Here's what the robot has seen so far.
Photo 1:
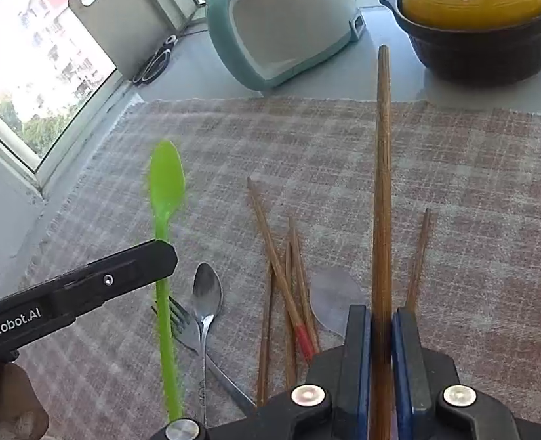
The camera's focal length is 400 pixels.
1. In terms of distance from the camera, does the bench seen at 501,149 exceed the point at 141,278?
yes
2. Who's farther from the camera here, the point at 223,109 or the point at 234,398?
point at 223,109
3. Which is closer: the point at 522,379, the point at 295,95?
point at 522,379
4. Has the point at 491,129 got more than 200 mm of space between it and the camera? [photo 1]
yes
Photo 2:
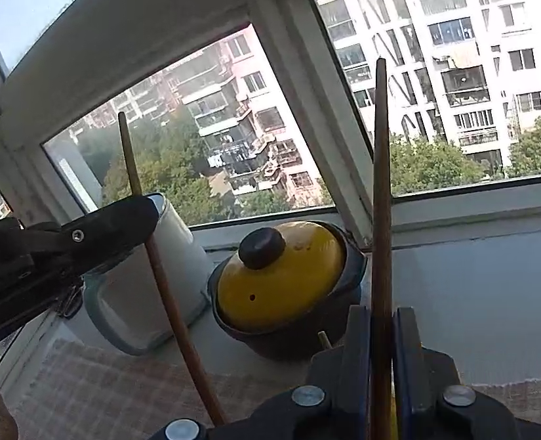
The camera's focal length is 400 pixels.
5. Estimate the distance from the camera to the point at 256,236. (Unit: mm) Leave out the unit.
421
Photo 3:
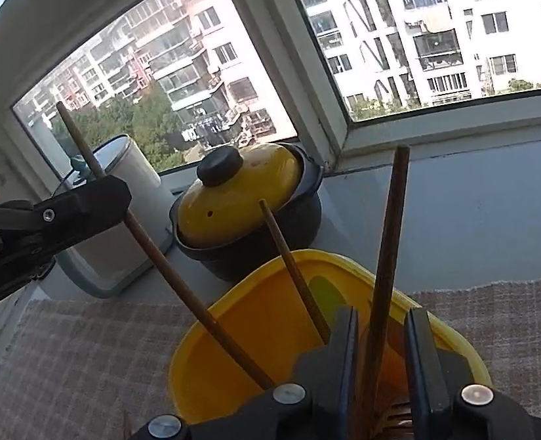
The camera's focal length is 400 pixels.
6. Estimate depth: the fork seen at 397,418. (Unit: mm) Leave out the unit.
142
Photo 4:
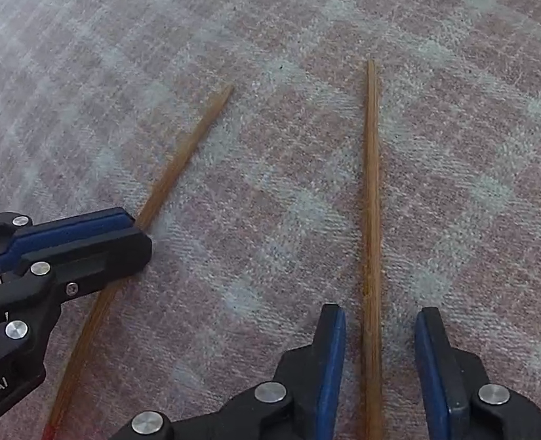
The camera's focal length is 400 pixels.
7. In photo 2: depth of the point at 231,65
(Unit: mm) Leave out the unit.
490
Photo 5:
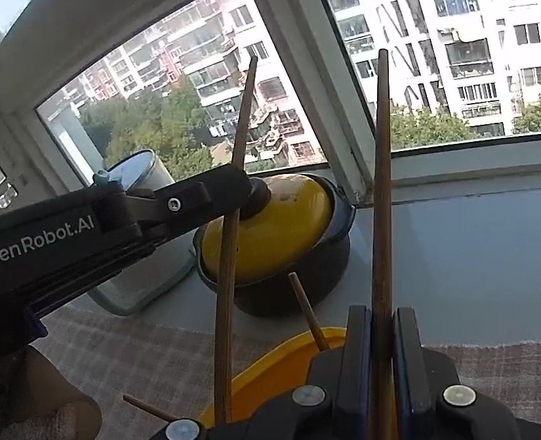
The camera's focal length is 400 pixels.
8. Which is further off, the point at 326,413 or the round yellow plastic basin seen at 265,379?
round yellow plastic basin seen at 265,379
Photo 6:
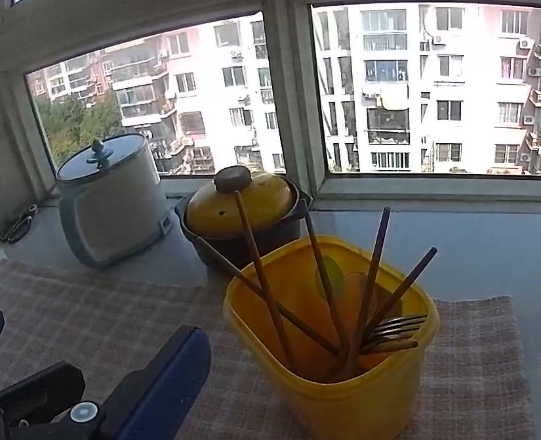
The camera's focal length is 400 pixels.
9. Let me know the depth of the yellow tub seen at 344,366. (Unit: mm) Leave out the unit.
282
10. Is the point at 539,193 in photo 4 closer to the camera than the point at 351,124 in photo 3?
yes
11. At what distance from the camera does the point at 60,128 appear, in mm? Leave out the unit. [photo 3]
748
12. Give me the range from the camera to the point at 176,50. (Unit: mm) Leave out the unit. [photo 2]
469
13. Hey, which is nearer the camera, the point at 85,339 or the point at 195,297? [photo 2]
point at 195,297
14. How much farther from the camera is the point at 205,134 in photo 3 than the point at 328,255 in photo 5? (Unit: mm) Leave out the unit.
260
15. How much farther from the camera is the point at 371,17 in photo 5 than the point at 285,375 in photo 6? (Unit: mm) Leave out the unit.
159
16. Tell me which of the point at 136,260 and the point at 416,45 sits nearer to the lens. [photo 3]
point at 416,45
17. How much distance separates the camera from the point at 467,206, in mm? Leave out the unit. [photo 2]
450
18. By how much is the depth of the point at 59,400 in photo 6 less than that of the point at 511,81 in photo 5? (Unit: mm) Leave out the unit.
229
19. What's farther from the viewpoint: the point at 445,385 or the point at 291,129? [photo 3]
point at 291,129
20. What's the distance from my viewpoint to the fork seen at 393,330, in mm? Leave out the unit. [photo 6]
253
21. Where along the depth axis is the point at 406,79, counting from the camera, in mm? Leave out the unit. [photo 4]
139
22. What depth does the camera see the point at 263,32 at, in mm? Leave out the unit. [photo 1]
404
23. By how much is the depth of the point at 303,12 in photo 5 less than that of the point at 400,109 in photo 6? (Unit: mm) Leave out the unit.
195
